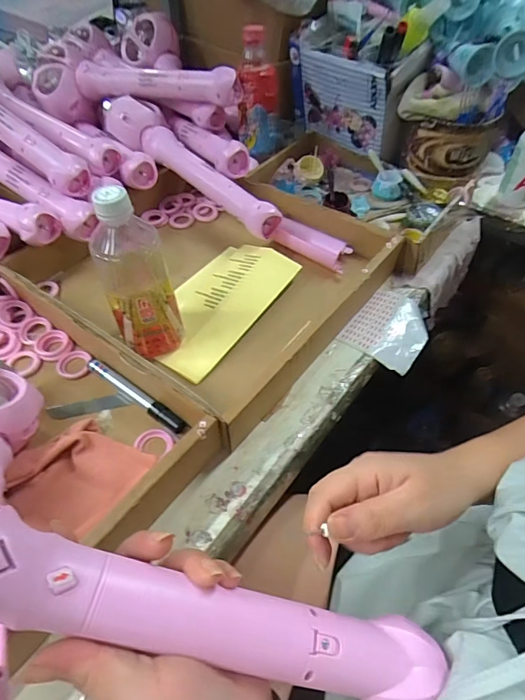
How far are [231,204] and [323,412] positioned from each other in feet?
1.053

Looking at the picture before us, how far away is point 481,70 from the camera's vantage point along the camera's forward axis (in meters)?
0.608

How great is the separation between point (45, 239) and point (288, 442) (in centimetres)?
39.2

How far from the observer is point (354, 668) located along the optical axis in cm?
22.9

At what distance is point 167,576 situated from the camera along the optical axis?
0.224 meters

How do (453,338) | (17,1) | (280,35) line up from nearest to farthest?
(280,35)
(453,338)
(17,1)

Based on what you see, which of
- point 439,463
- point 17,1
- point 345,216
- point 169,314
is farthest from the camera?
point 17,1

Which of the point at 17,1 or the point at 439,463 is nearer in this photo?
the point at 439,463

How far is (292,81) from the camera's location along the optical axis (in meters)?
0.708

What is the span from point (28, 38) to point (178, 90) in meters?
0.421

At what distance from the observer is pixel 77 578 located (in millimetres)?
198

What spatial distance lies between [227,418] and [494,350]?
748 millimetres

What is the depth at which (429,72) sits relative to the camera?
2.103ft

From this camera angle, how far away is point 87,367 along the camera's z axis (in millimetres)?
482

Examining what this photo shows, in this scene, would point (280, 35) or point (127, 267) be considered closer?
point (127, 267)

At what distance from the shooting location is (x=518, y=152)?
2.072 ft

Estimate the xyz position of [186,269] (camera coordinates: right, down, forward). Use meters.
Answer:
(-0.103, -0.109, 0.595)

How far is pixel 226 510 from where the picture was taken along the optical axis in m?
0.390

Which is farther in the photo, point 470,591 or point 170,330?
point 170,330

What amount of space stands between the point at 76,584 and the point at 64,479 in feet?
0.739

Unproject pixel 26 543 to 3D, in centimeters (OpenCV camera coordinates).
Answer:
(-10.6, 8.7, 19.6)

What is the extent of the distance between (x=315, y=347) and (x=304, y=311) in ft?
0.269

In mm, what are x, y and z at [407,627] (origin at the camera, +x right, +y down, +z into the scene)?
(85, 161, 254)
